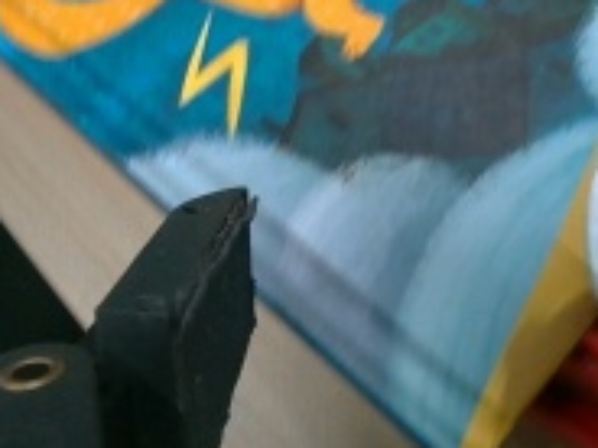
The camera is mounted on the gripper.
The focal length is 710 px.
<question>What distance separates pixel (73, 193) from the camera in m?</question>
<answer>0.181</answer>
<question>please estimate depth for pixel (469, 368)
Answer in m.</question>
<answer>0.103</answer>
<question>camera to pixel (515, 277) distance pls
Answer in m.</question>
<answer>0.092</answer>
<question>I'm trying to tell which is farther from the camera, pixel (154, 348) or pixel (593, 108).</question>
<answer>pixel (593, 108)</answer>
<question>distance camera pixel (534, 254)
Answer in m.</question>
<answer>0.093</answer>
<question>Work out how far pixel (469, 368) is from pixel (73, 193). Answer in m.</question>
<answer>0.116</answer>
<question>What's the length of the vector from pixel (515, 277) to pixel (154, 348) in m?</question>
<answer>0.049</answer>
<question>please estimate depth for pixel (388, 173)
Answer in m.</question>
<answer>0.103</answer>
